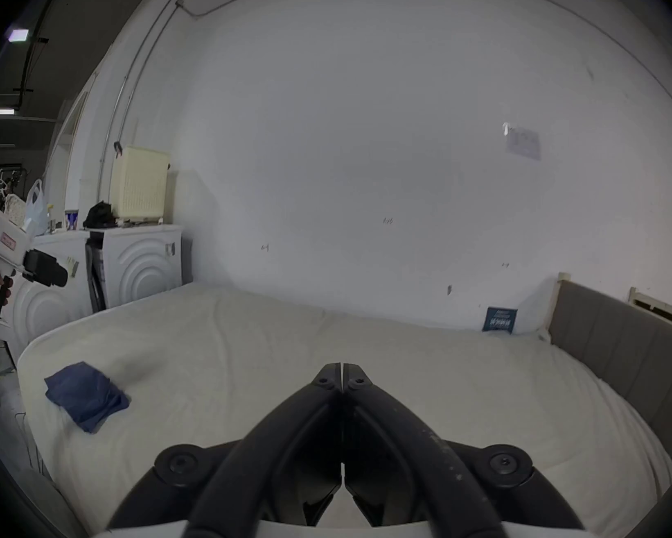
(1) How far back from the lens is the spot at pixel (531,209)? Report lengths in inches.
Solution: About 33.2 inches.
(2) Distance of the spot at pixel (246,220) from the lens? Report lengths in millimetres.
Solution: About 1253 millimetres.
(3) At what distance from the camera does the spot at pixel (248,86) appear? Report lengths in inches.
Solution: About 44.5 inches.
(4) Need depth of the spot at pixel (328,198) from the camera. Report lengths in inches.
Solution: About 43.6 inches.
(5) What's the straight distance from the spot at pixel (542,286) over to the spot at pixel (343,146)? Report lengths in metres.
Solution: About 1.245 metres.
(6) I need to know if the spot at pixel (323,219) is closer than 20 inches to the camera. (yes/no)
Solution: No.
